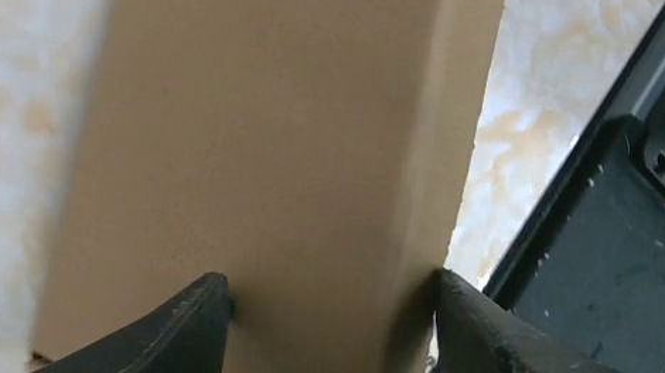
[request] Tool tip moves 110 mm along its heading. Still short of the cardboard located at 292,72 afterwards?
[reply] No.
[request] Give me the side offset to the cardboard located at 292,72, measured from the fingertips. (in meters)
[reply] 0.011 left
